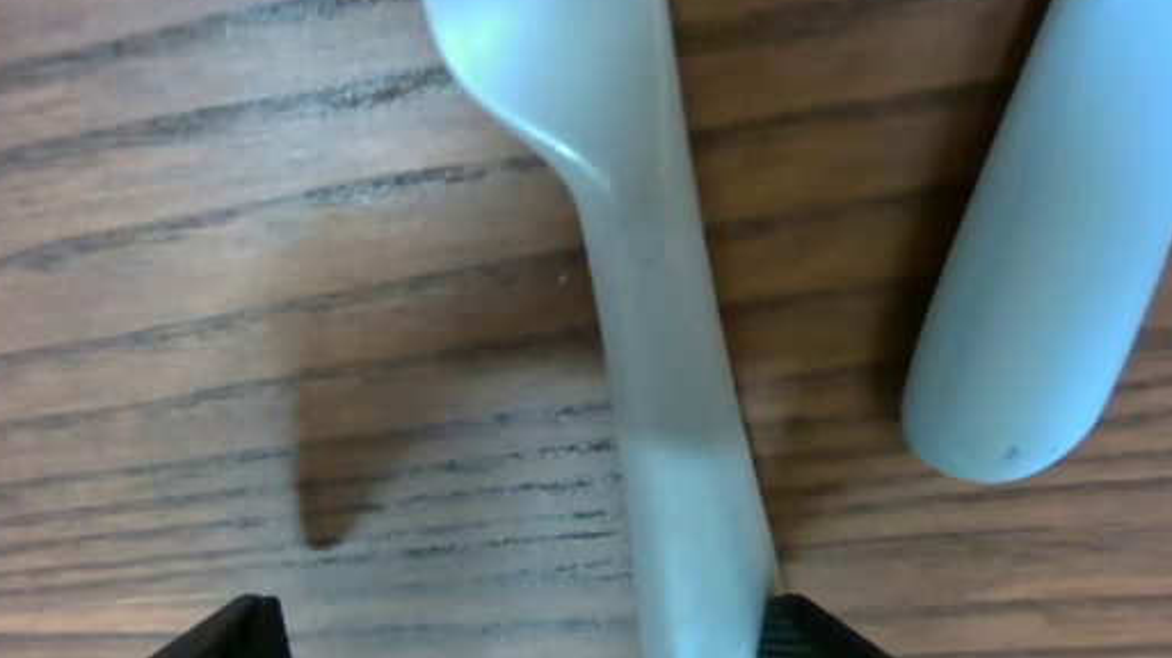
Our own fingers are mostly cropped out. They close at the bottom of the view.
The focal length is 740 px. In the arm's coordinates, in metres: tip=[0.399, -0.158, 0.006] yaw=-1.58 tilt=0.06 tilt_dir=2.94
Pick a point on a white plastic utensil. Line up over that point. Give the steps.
White plastic utensil: at (1084, 188)
Going straight down, the gripper lands at: (512, 567)
Error right in the picture ~ 0.055 m
Error up in the picture ~ 0.057 m
Picture right, in the arm's axes = (cos(yaw), sin(yaw)) = (cos(-1.58), sin(-1.58)) = (-0.009, -1.000)
Picture up, in the arm's axes = (-sin(yaw), cos(yaw)) = (1.000, -0.009)
Move = error right * picture right + error up * picture up = 0.055 * (-0.009, -1.000) + 0.057 * (1.000, -0.009) = (0.057, -0.056) m
Target = tip + move = (0.399, -0.158) + (0.057, -0.056) = (0.456, -0.214) m
Length of the move = sqrt(0.057**2 + (-0.056)**2) = 0.080 m
Lined up before moving (within 0.02 m)? 0.080 >= 0.02, so no
